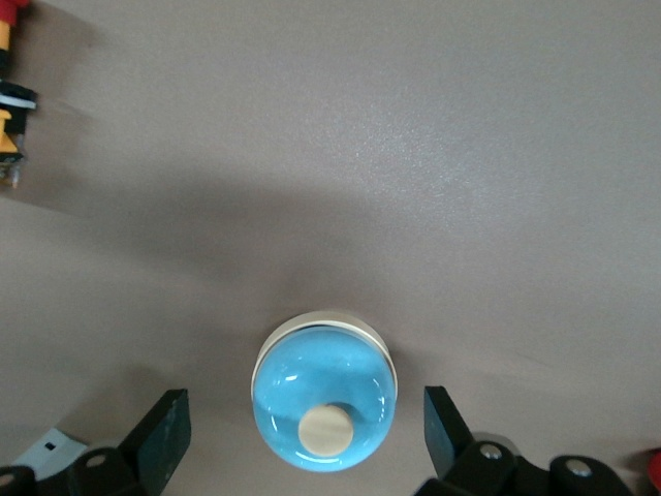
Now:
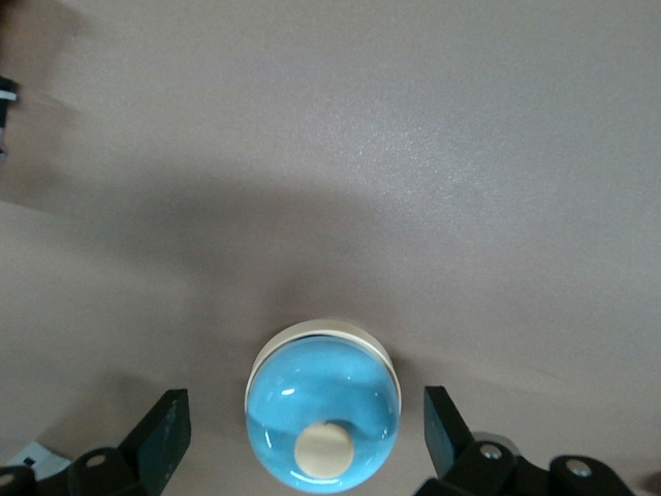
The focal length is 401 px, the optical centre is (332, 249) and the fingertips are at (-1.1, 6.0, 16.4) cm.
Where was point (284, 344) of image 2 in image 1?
[288, 334]
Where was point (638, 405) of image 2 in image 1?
[620, 389]
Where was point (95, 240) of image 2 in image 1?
[109, 238]
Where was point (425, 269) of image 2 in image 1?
[418, 263]
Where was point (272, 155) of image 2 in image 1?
[274, 157]
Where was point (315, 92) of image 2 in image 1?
[314, 98]
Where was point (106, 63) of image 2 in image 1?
[119, 73]
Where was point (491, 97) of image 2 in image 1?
[479, 101]
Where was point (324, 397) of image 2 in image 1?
[325, 383]
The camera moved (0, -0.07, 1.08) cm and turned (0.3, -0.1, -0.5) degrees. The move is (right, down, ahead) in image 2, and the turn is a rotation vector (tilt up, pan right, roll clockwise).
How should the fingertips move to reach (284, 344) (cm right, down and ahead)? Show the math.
In image 1: (288, 334)
Lens distortion: small
With the camera's turn undone = (288, 334) rotated by (-0.3, 0.1, 0.5) degrees = (288, 336)
Disparity in y = 336 − 344 = -8 px, too small to triangulate
Depth ≈ 15.7 cm
Right of the camera = (x − centre x) × depth ÷ focal length = (284 − 332) × 15.7 ÷ 401 = -1.9 cm
Down from the camera = (y − centre y) × depth ÷ focal length = (344 − 249) × 15.7 ÷ 401 = 3.7 cm
Offset = (right, down, depth) − fingertips = (-1.9, 3.7, 15.7) − (-1.1, 6.0, 16.4) = (-0.8, -2.3, -0.7) cm
Is that point where the fingertips would close? no
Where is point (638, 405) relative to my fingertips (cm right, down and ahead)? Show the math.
In image 1: (620, 389)
Lens distortion: small
With the camera's turn undone = (620, 389) rotated by (-0.3, 0.1, 0.5) degrees = (620, 394)
Disparity in x = 620 − 638 = -18 px
Pixels from centre = 620 − 332 = 288 px
Depth = (focal length × move right − pixels from centre × move ahead) ÷ disparity = (401 × 0 − 288 × 1.08) ÷ (-18) = (0 − 311.04) ÷ (-18) = -311.04 ÷ (-18) = 17.3 cm
Right of the camera ≈ 13.4 cm
Down from the camera ≈ 6.8 cm
Offset = (right, down, depth) − fingertips = (13.4, 6.8, 17.3) − (-1.1, 6.0, 16.4) = (14.5, 0.8, 0.9) cm
Is that point where the fingertips would close? no
